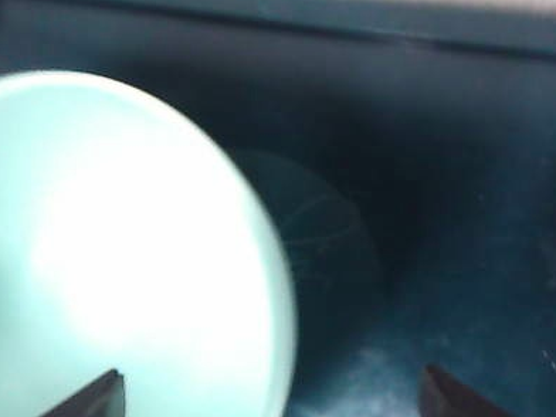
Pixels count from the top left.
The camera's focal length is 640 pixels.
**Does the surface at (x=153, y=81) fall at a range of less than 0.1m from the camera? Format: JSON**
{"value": false}

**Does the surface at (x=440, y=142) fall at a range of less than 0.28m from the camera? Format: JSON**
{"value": true}

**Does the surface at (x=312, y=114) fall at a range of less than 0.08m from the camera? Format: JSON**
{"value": false}

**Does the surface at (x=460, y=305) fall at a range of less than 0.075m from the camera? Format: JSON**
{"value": false}

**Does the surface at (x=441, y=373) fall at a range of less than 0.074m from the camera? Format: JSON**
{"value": false}

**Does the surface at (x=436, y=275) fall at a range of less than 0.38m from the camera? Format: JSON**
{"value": true}

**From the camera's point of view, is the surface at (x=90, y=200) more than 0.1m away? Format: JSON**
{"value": true}

